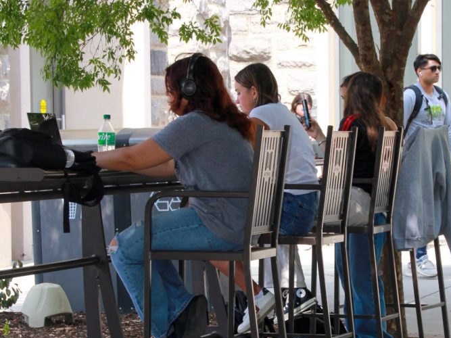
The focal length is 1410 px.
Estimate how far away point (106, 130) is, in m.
8.460
